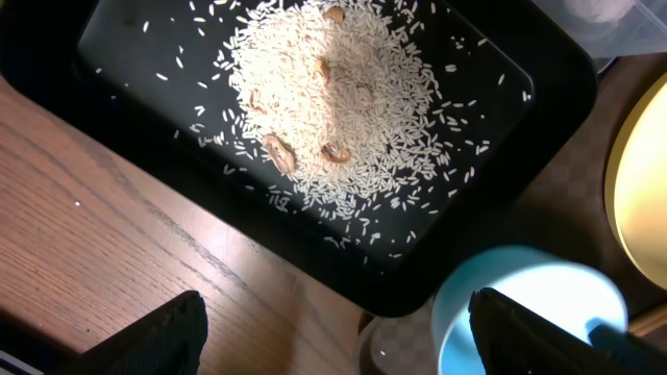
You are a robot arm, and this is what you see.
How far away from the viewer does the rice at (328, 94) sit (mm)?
The depth is 209 millimetres.

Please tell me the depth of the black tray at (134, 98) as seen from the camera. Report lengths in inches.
The black tray at (134, 98) sits about 8.2 inches away.

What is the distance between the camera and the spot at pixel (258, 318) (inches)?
10.0 inches.

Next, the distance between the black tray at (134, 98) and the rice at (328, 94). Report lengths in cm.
Close to 12.1 centimetres.

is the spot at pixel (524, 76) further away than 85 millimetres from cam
yes

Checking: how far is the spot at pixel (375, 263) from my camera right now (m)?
The camera is 0.243 metres from the spot at pixel (375, 263).

